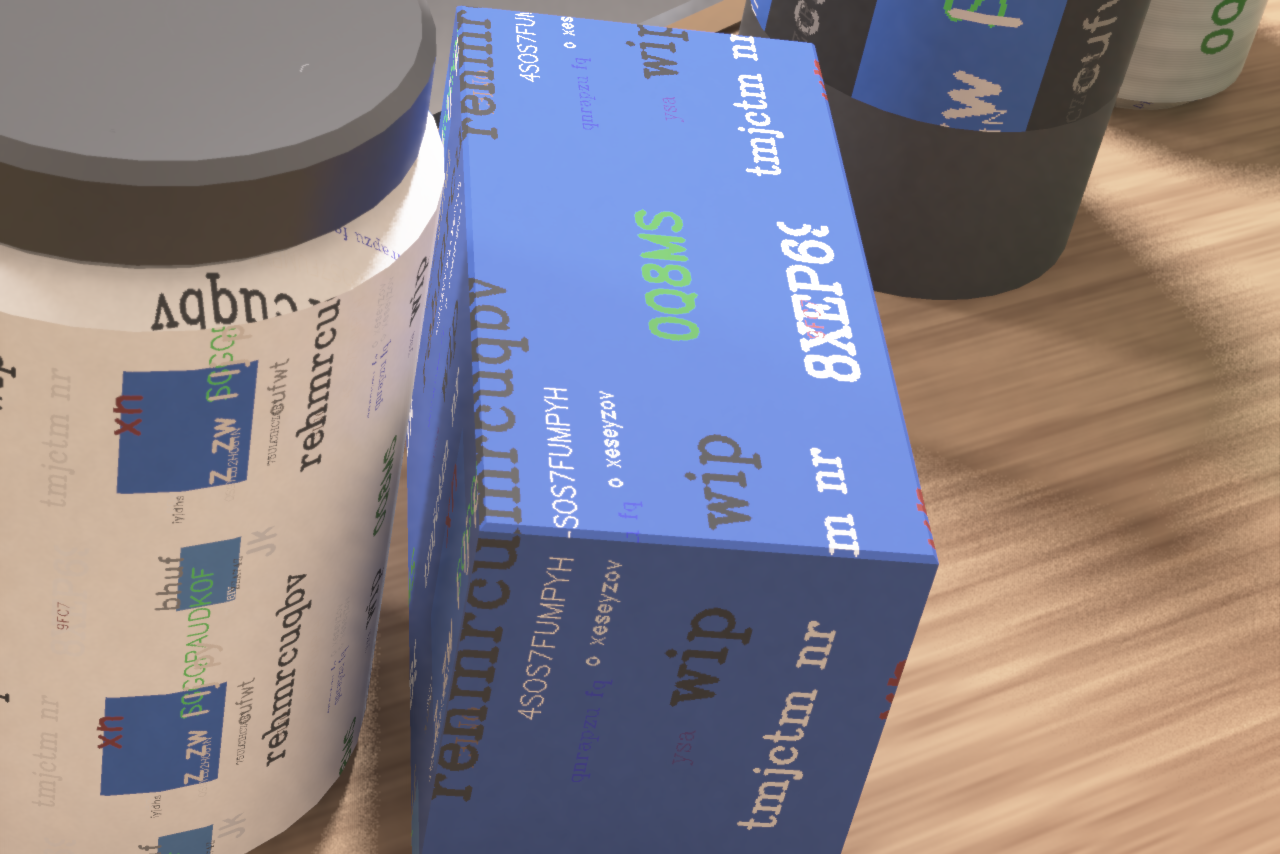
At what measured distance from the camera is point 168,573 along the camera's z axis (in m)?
0.315

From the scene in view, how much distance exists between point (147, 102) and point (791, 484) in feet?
0.322

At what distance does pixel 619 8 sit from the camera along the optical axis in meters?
0.541

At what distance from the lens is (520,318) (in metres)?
0.350

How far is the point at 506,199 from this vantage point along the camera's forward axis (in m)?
0.371

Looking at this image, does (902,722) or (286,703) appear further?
(902,722)

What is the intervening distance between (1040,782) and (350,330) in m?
0.155

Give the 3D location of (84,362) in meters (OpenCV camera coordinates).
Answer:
(-0.063, -0.007, 0.291)

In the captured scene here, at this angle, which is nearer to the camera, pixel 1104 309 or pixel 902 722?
pixel 902 722

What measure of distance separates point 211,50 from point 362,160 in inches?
0.90

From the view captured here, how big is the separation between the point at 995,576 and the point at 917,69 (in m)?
0.096

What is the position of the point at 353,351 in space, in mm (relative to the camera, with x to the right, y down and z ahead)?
(-35, -9, 309)

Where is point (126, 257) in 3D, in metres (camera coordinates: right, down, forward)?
(-0.058, -0.019, 0.285)

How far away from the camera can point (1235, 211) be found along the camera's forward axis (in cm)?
54.4

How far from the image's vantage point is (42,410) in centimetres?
29.6

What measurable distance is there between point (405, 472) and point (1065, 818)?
12.5 cm

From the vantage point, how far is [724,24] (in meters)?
0.561

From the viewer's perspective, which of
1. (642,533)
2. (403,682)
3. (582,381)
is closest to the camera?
(642,533)

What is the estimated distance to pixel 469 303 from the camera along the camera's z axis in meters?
0.352

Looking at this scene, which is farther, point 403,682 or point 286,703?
point 403,682

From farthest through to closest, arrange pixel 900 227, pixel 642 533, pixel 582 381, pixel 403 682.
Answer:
pixel 900 227, pixel 403 682, pixel 582 381, pixel 642 533

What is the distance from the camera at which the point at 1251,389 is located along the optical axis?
496 millimetres
